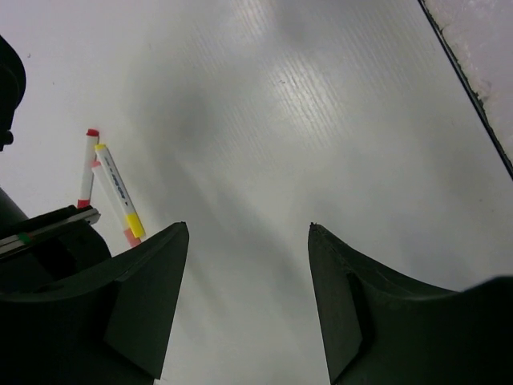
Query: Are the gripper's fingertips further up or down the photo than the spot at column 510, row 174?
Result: down
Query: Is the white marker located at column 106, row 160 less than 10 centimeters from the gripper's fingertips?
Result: no
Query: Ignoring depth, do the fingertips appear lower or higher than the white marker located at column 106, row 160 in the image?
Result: lower
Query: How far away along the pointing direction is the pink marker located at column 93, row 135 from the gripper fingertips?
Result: roughly 8.5 inches
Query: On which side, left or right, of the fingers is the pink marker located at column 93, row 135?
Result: left
